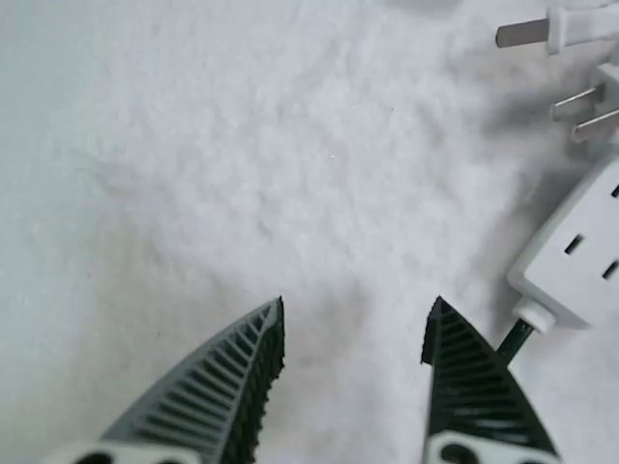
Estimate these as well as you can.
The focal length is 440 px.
In camera coordinates, the outlet block located at [579, 262] has a depth of 12.2 centimetres.
The camera sees the spot at [411, 399] at a depth of 13.9 centimetres.
Along the camera's viewing axis, the plug located at [565, 29] is 12.1 centimetres out.
Taking depth into account, the spot at [103, 345] and the spot at [43, 281] are 3.8 centimetres apart.
The image puts the spot at [43, 281] at a depth of 17.3 centimetres.
